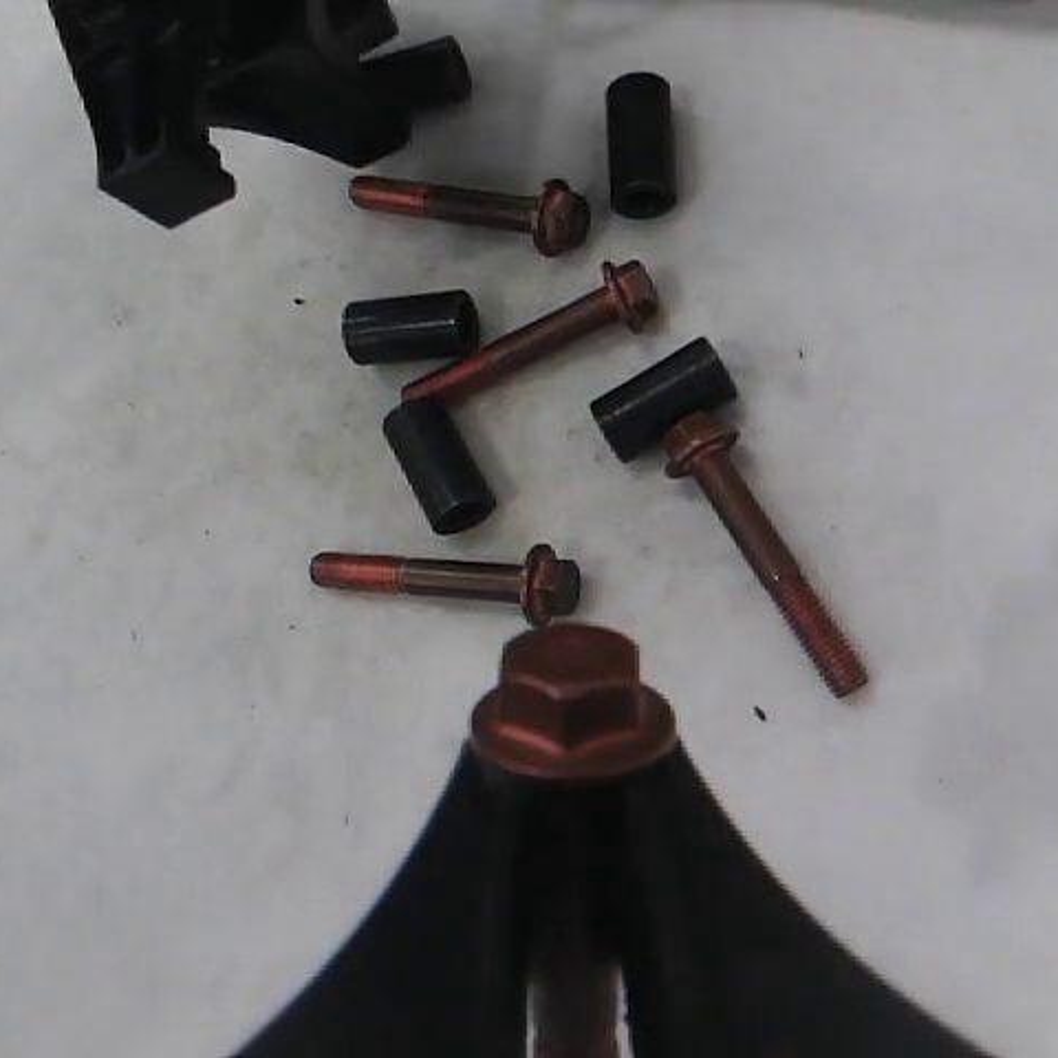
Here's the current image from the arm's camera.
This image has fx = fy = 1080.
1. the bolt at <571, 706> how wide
About 2 cm
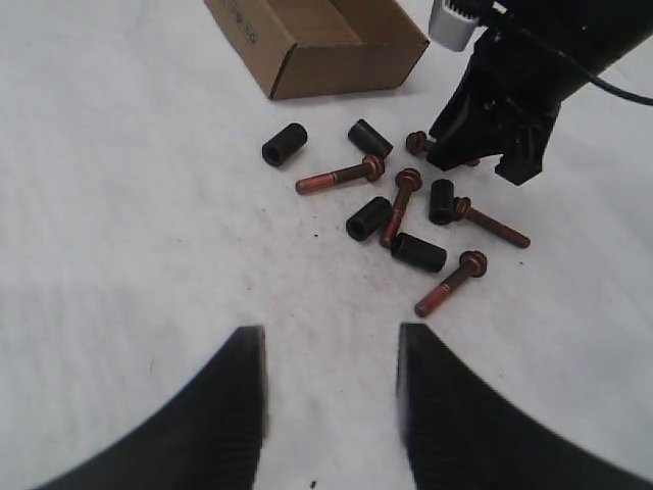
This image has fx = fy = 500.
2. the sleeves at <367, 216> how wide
About 2 cm
